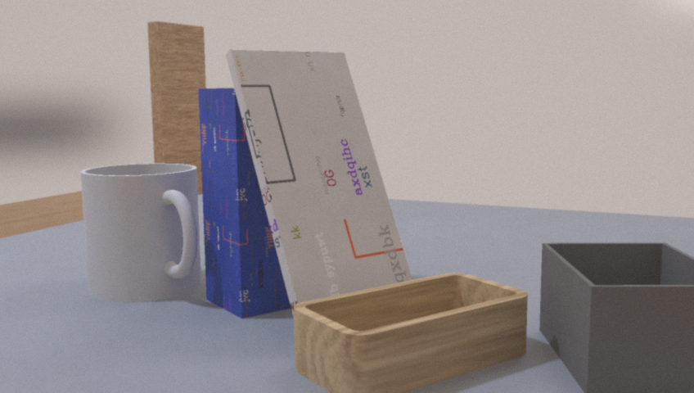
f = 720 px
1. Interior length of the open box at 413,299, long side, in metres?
0.115 m.
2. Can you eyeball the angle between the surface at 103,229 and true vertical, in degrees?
0°.
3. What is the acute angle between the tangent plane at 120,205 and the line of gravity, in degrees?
0°.
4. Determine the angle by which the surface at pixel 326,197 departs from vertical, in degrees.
27°.
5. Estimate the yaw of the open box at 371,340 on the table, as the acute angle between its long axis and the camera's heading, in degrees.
56°.
